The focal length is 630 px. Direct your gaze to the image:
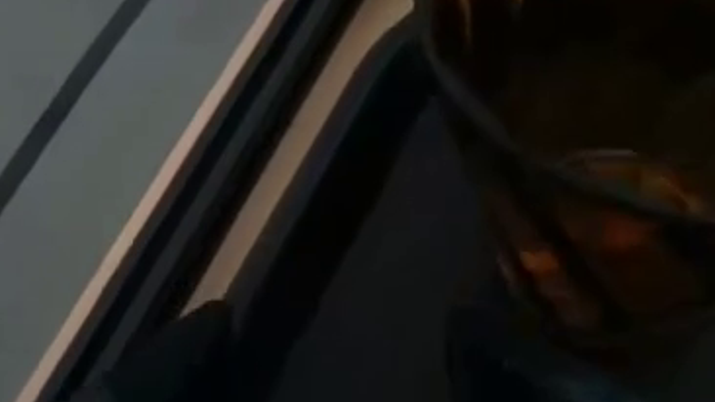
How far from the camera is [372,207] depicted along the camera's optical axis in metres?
0.212

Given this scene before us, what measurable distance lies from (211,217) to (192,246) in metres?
0.012

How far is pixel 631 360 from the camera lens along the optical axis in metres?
0.179

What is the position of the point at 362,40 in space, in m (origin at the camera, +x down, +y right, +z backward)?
(-0.058, 0.001, -0.233)

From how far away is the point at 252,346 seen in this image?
186 mm

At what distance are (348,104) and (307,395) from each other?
92 mm

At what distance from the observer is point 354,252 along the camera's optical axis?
0.675 ft

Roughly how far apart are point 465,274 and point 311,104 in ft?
0.260

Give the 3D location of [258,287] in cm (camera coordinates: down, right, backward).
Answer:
(2.6, -2.9, -18.4)

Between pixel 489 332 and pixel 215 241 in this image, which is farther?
pixel 215 241

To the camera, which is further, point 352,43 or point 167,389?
point 352,43

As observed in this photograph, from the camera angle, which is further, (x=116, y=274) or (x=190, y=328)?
(x=116, y=274)

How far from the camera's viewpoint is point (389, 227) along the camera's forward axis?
207 mm

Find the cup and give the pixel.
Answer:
(641,127)

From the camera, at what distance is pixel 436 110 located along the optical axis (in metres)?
0.224

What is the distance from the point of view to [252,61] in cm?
22.9

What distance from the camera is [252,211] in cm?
20.6

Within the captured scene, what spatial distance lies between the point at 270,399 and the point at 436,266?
0.065m
